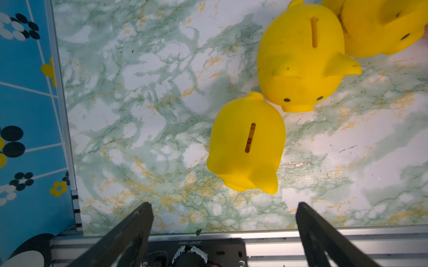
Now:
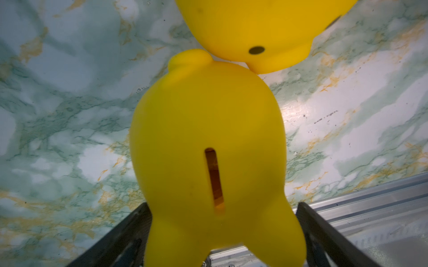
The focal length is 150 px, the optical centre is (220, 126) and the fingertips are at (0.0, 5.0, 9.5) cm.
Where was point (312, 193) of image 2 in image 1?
[344, 217]
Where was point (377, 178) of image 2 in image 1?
[410, 217]
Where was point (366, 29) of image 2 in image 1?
[368, 96]
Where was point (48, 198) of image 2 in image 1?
[158, 173]
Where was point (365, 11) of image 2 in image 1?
[365, 86]
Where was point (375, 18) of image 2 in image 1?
[373, 90]
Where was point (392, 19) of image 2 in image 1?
[387, 91]
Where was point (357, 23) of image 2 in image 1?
[362, 92]
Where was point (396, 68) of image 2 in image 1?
[399, 121]
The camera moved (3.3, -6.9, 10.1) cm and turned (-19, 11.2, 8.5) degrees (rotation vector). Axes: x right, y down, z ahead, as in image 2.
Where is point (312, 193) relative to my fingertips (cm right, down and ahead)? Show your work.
In image 1: (344, 217)
Lens distortion: small
Corrected for the turn = (344, 217) rotated by (19, -11.2, -8.5) degrees = (298, 139)
Disparity in y = 139 − 193 = -54 px
Pixels from centre = 139 − 126 = 13 px
Depth = (focal length × move down − pixels from centre × move ahead) / disparity = (150 × (-6.9) − 13 × 10.1) / (-54) = (-1035 − 131.3) / (-54) = -1166.3 / (-54) = 21.6 cm
Right of the camera ≈ 13.1 cm
Down from the camera ≈ 9.2 cm
From the fingertips = (right, down, depth) − fingertips = (13.1, 9.2, 21.6) − (0.0, 5.0, 9.5) = (13.1, 4.2, 12.1) cm
Would closing now pinch that exact spot? no
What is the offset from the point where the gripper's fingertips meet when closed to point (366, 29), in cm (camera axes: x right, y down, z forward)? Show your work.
In image 1: (368, 96)
Lens distortion: small
Corrected for the turn = (368, 96) rotated by (19, -11.2, -8.5) degrees = (326, 28)
Disparity in x = 326 − 366 = -40 px
Pixels from centre = 326 − 220 = 106 px
Depth = (focal length × move right − pixels from centre × move ahead) / disparity = (150 × 3.3 − 106 × 10.1) / (-40) = (495 − 1070.6) / (-40) = -575.6 / (-40) = 14.4 cm
Right of the camera ≈ 14.0 cm
Down from the camera ≈ -8.7 cm
From the fingertips = (right, down, depth) − fingertips = (14.0, -8.7, 14.4) − (0.0, 5.0, 9.5) = (14.0, -13.7, 4.9) cm
Would closing now pinch that exact spot? no
